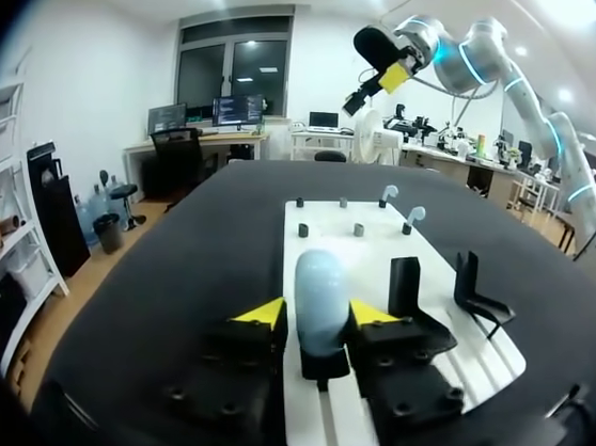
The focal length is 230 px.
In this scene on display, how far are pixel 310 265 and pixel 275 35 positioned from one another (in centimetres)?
311.1

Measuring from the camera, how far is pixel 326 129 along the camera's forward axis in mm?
2220

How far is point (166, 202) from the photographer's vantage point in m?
2.19

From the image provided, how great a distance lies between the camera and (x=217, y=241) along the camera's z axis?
228 millimetres

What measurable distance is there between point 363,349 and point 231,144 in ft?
7.22

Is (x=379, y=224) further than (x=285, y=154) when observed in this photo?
No

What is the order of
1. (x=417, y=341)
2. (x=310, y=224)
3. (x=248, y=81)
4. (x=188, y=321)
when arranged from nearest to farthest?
(x=417, y=341) → (x=188, y=321) → (x=310, y=224) → (x=248, y=81)

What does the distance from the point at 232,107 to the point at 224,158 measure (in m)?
0.58

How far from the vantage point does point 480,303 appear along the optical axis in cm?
10.8

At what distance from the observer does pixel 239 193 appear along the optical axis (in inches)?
14.71

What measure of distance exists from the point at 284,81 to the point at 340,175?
8.144ft

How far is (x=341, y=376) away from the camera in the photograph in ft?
0.25

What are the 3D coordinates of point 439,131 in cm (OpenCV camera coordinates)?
(171.9, -112.0, 219.0)

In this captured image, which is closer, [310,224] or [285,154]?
[310,224]

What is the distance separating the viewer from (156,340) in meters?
0.11

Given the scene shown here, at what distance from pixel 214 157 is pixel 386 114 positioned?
196.4 cm

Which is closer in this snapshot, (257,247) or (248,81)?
(257,247)

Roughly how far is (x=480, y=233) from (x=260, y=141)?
1927mm

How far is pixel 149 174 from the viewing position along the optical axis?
2301 mm

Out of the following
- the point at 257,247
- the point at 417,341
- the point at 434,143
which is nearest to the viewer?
the point at 417,341

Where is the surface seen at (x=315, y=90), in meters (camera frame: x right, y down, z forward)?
(0.183, -1.564, 2.311)

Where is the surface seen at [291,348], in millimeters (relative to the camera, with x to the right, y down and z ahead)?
(-5, 71, 113)

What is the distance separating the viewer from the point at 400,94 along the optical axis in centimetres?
215.3
